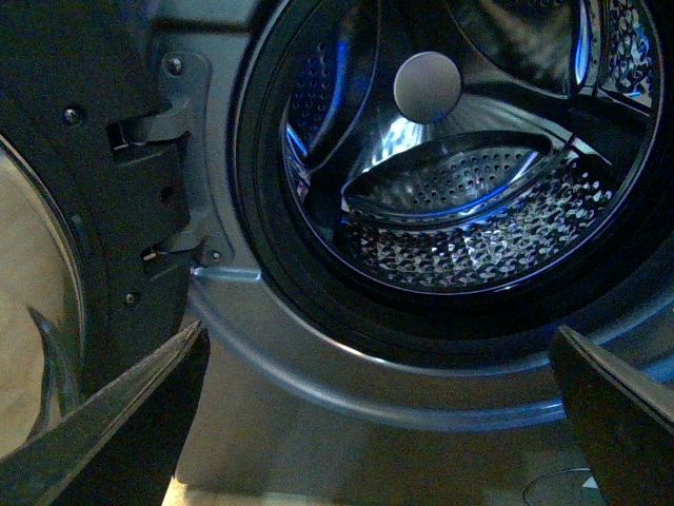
Euclidean distance the spot at pixel 384,391 to the open door @ 83,190 (mm)	313
Euclidean distance the spot at pixel 154,358 to the drum @ 474,227 (mm)	670
Euclidean distance the spot at pixel 64,172 to the spot at pixel 595,248 (mm)	429
